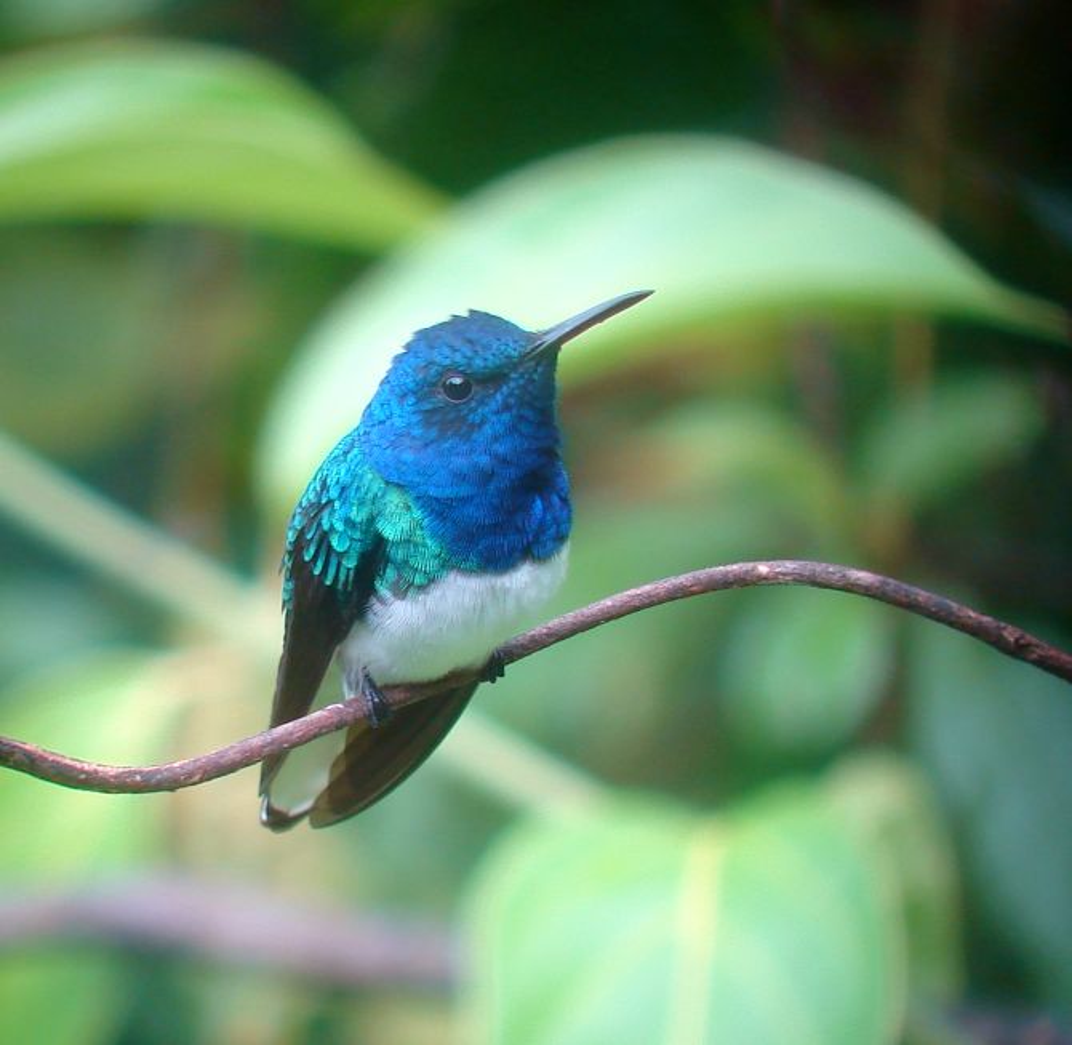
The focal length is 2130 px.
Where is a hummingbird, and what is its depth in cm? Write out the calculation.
Position in the image: (424, 551)
Endpoints: (280, 829), (516, 325)
Size in pixels = √((516 - 280)² + (829 - 325)²) = 557 px
Physical size ≈ 8.0 cm
Depth = focal length × physical size / size in pixels = 2130 × 8.0 / 557 = 30.6 cm
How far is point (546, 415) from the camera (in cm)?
28.5
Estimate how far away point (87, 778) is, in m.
0.23
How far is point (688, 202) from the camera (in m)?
0.46
